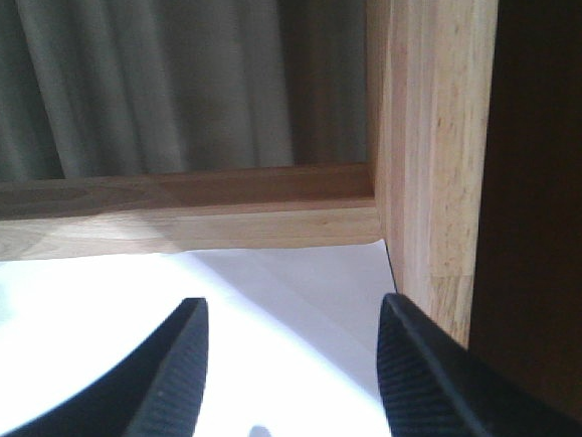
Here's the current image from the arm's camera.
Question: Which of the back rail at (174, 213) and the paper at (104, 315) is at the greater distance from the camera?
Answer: The back rail.

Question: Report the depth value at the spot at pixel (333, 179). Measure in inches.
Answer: 16.6 inches.

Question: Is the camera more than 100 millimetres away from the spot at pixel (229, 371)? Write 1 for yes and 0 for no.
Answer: 1

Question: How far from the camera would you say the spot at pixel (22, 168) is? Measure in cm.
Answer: 60.3 centimetres.

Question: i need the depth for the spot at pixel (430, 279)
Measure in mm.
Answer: 187 millimetres.

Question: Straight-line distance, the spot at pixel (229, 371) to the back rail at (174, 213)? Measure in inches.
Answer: 7.0 inches.

